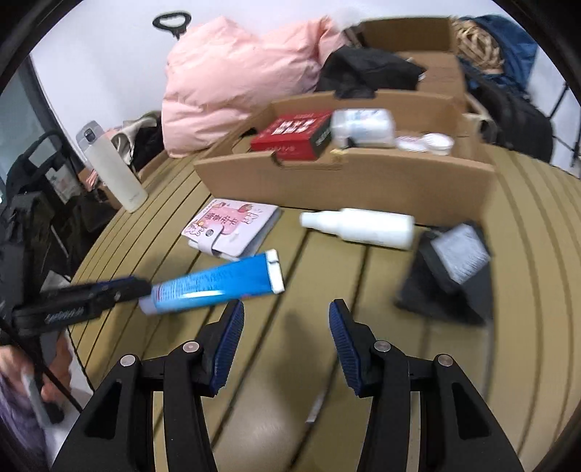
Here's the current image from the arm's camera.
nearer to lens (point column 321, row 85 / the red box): red box
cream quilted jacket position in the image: Not in the image
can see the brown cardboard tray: Y
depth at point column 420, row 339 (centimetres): 12.0
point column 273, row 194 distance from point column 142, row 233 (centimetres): 24.6
